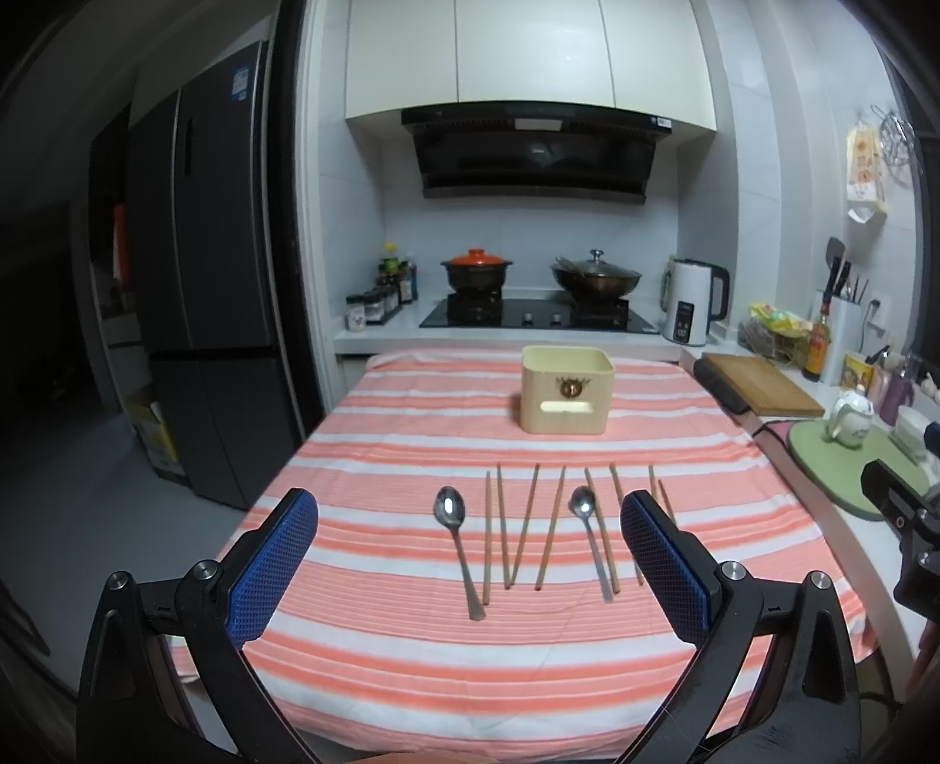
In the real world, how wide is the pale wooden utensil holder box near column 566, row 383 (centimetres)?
~15.8 centimetres.
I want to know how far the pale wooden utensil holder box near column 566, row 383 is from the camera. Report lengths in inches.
~23.3 inches.
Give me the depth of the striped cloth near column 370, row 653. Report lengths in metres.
~0.274 metres.
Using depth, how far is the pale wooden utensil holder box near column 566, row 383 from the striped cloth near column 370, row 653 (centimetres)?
~48.8 centimetres.
